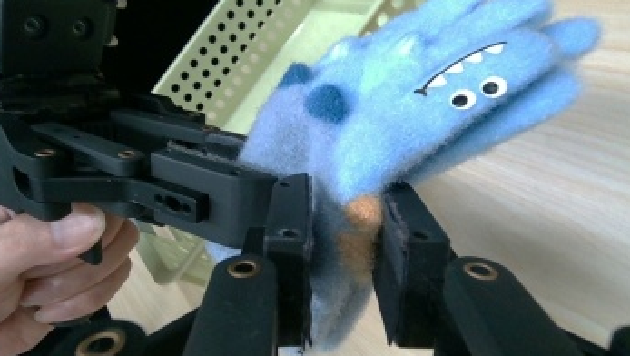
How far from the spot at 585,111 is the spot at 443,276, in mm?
195 mm

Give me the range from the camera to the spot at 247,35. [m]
0.395 m

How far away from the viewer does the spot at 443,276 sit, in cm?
7.2 cm

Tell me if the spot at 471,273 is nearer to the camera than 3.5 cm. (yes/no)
No

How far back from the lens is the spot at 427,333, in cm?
7.7 cm

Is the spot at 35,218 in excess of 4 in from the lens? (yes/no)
Yes

